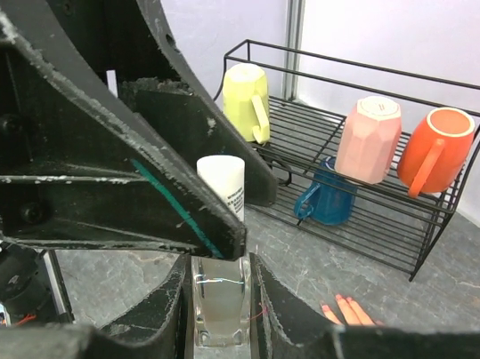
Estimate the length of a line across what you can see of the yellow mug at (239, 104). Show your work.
Physical size ≈ 7.4 cm
Endpoints: (224, 105), (268, 103)
Size in pixels = √((268 − 224)² + (105 − 103)²) = 44 px
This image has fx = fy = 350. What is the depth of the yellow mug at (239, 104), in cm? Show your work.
Depth = focal length × physical size / size in pixels = 350 × 7.4 / 44 = 58.9 cm
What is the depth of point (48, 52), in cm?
9.1
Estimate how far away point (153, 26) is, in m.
0.14
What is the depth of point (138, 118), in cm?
10.5
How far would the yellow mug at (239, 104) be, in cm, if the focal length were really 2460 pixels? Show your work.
Depth = focal length × physical size / size in pixels = 2460 × 7.4 / 44 = 413.7 cm
